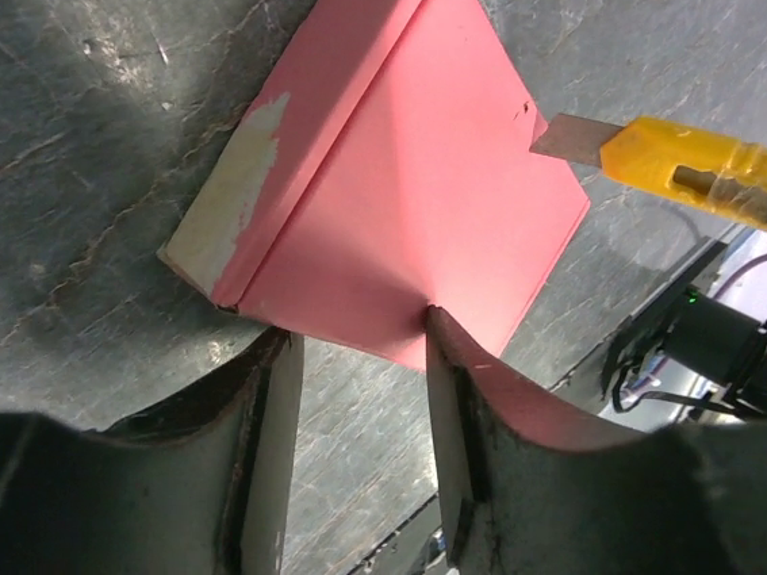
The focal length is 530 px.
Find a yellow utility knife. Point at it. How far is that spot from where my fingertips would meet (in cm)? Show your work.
Where the fingertips would meet: pixel (362, 321), depth ≈ 14.9 cm
Yellow utility knife: pixel (728, 176), depth ≈ 11.8 cm
Forward = object depth − fingertip depth = 11.8 − 14.9 = -3.1 cm
Right of the fingertips ≈ 8.2 cm
Down from the fingertips ≈ -3.6 cm
Straight-line distance = √(forward² + right² + down²) = √((-3.1)² + 8.2² + (-3.6)²) = 9.5 cm
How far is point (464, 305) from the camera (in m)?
0.160
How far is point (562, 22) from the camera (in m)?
0.176
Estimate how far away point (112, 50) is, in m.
0.092
